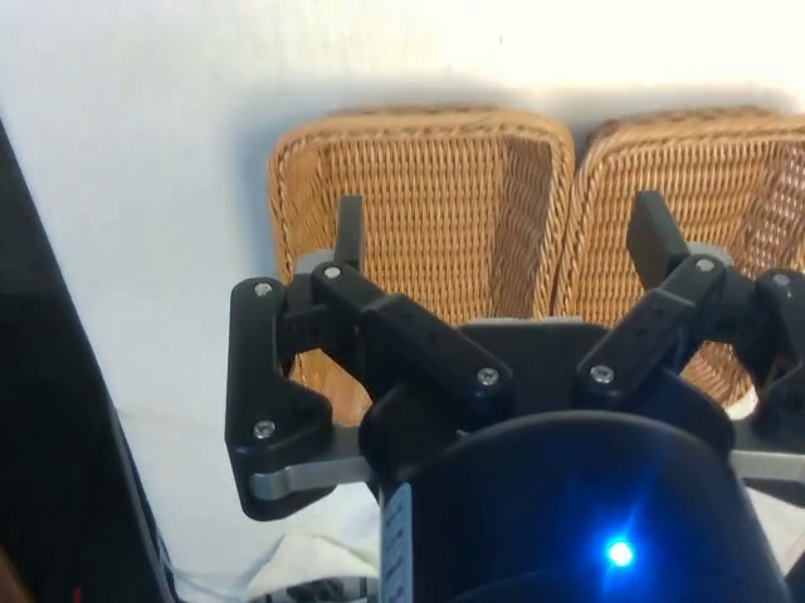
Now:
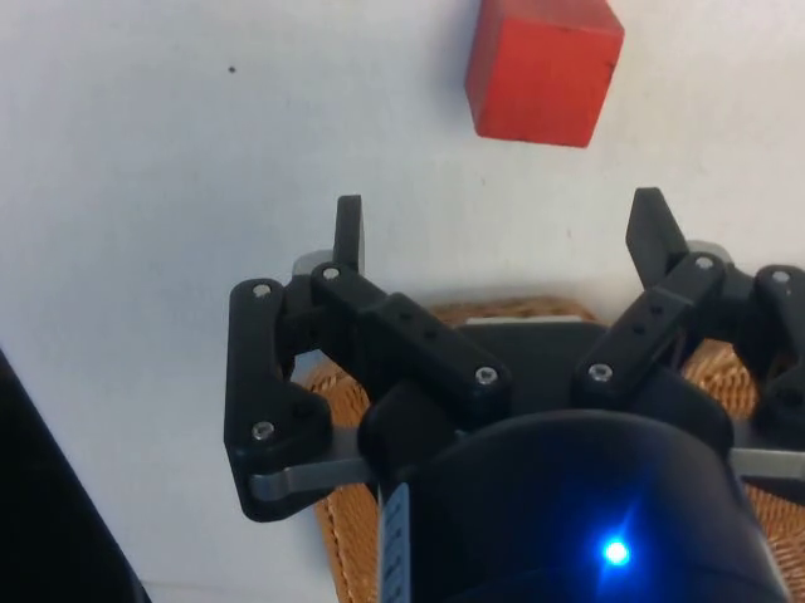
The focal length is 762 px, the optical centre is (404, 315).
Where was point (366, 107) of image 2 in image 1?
out of view
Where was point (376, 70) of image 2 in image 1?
out of view
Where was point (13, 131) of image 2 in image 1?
out of view
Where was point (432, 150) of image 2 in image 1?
out of view
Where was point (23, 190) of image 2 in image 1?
out of view
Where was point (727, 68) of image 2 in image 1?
out of view
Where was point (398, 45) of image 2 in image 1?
out of view
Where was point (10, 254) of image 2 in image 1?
[25, 28]
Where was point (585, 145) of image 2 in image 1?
out of view
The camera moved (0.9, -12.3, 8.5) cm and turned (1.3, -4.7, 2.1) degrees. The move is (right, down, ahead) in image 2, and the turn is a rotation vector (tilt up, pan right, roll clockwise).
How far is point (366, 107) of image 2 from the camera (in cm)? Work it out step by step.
Same point in image 1: out of view, so can't triangulate
Depth ≈ 35.4 cm
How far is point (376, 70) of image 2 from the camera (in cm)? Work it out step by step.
Same point in image 1: out of view, so can't triangulate
Depth ≈ 34.3 cm
